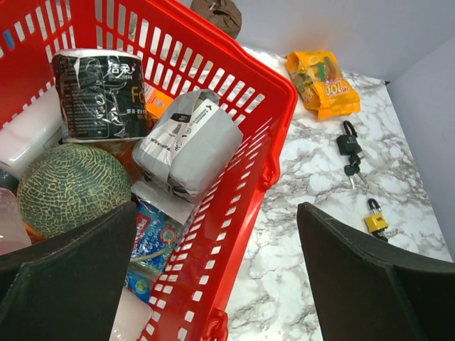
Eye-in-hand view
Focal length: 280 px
the red basket at pixel (190, 294) distance to camera:
279 mm.
the red basket at pixel (190, 294) left or right of hand:
Left.
